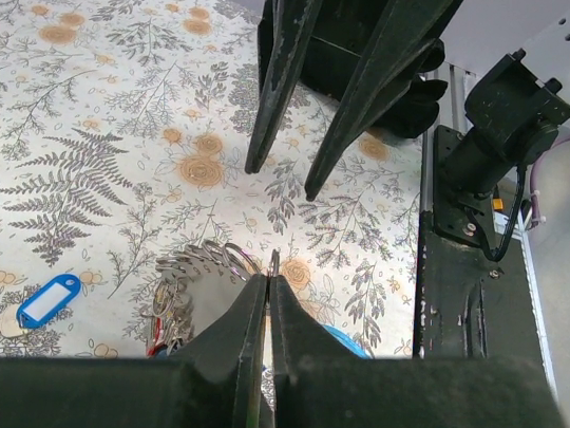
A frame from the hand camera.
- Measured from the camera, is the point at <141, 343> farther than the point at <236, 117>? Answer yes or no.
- no
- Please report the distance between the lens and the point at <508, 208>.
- Roughly 50.7 cm from the viewpoint.
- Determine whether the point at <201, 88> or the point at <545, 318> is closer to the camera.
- The point at <545, 318> is nearer the lens.
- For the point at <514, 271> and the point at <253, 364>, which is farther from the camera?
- The point at <514, 271> is further.
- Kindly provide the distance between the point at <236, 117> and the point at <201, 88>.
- approx 6.3 cm
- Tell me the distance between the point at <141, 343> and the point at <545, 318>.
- Looks like 37.8 cm.
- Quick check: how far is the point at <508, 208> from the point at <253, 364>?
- 51.2 cm
